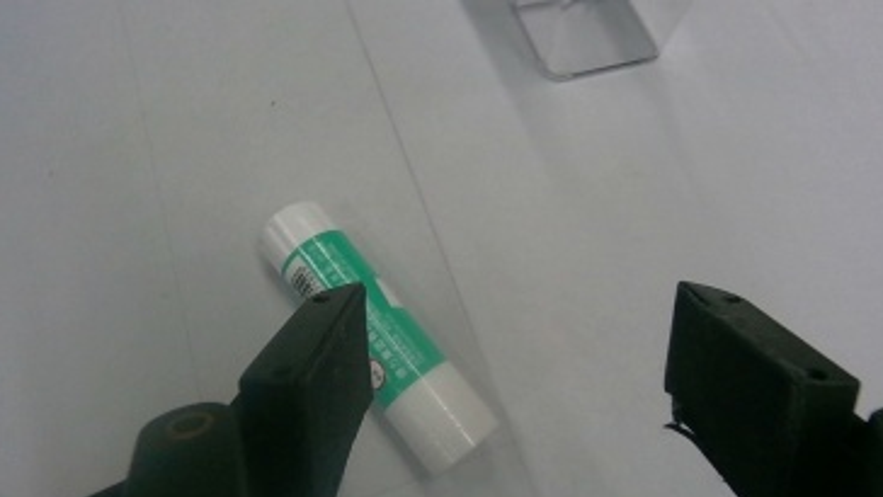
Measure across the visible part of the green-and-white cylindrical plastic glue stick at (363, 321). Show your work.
Actual size ≈ 9.5 cm
Opposite edges: (277, 213), (468, 451)
Apparent size = √((468 - 277)² + (451 - 213)²) = 305 px
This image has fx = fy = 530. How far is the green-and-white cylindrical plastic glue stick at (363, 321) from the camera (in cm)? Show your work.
Distance from the camera = focal length · actual size / apparent size = 530 · 9.5 / 305 = 16.5 cm
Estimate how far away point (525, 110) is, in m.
0.223
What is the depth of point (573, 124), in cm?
22.3
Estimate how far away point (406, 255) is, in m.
0.195
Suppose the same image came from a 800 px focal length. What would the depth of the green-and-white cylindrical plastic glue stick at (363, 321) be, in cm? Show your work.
Distance from the camera = focal length · actual size / apparent size = 800 · 9.5 / 305 = 24.9 cm
